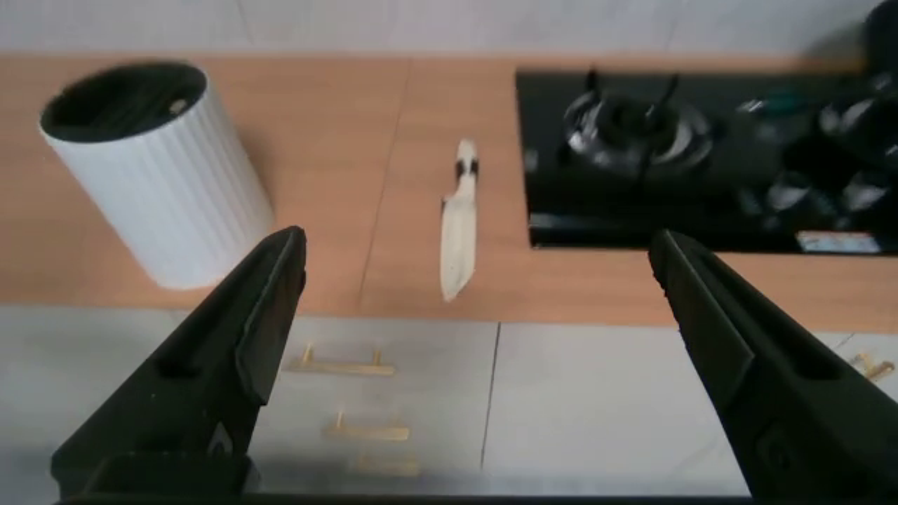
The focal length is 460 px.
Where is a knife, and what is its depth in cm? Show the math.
Position in the image: (459, 223)
Edges: (441, 219), (476, 220)
Size in the image = √((476 − 441)² + (220 − 219)²) = 35 px
Actual size ≈ 4.3 cm
Depth = focal length × actual size / size in the image = 460 × 4.3 / 35 = 56.5 cm
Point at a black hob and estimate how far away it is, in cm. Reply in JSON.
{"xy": [702, 155], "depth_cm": 64.9}
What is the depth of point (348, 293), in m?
0.51
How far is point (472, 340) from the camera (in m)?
0.56
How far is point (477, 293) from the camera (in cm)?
51.1
